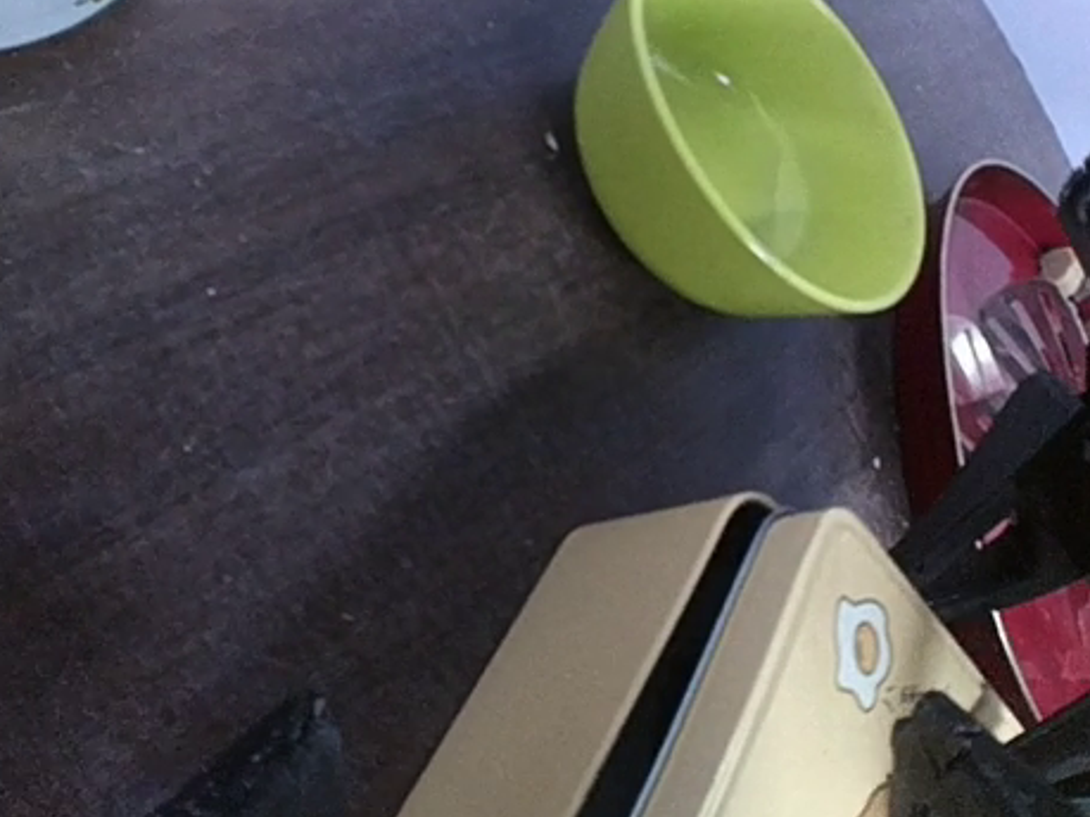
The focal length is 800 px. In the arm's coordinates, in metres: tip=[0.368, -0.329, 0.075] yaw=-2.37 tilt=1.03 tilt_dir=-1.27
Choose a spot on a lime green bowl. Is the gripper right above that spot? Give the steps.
Lime green bowl: at (746, 155)
Where the gripper would land: (415, 715)
Offset right in the picture ~ 0.084 m
Offset up in the picture ~ 0.161 m
Picture right, in the arm's axes = (cos(yaw), sin(yaw)) = (cos(-2.37), sin(-2.37)) = (-0.717, -0.697)
Picture up, in the arm's axes = (-sin(yaw), cos(yaw)) = (0.697, -0.717)
Move = offset right * picture right + offset up * picture up = 0.084 * (-0.717, -0.697) + 0.161 * (0.697, -0.717) = (0.052, -0.174) m
Target = tip + move = (0.368, -0.329) + (0.052, -0.174) = (0.420, -0.503) m
Length of the move = sqrt(0.052**2 + (-0.174)**2) = 0.182 m
Lined up (within 0.02 m)? 0.182 >= 0.02, so no
